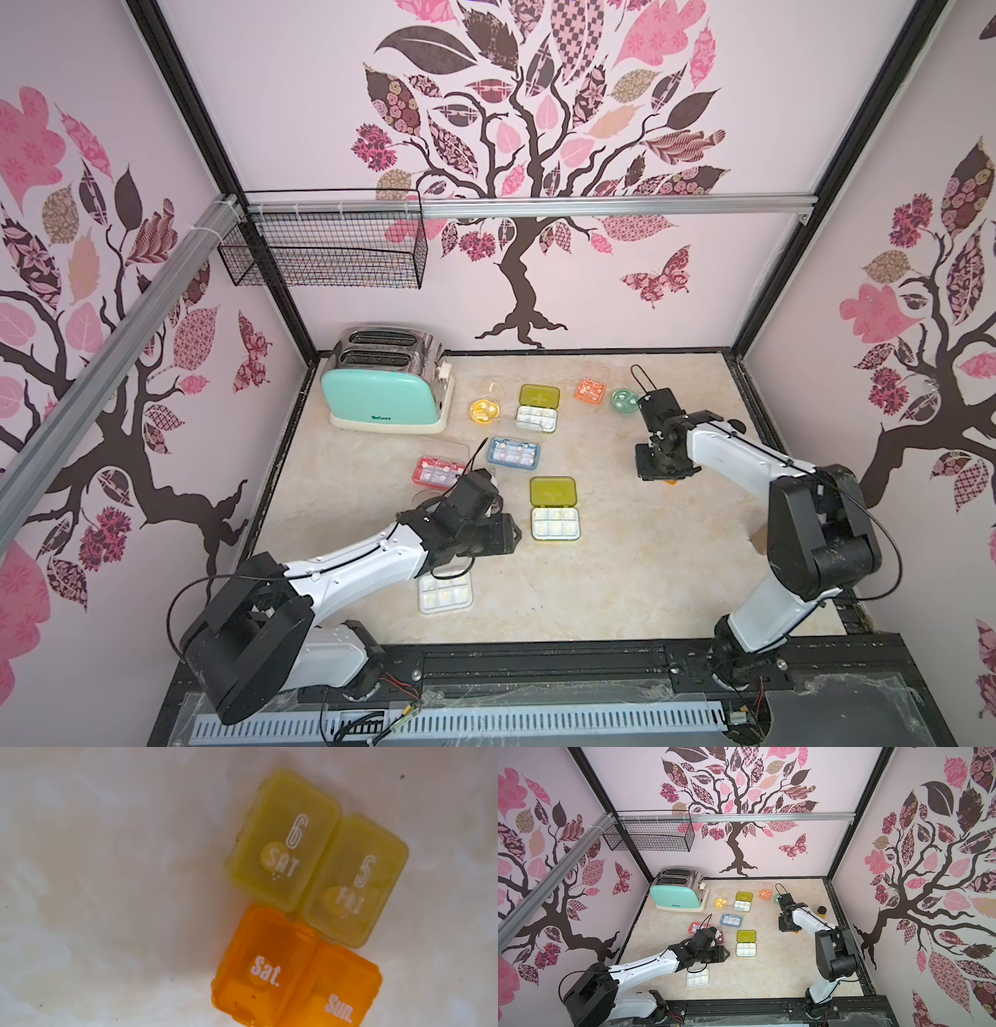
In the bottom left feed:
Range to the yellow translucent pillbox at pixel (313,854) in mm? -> 120 mm
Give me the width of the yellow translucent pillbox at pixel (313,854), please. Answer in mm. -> 31 mm
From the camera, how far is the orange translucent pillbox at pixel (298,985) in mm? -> 124 mm
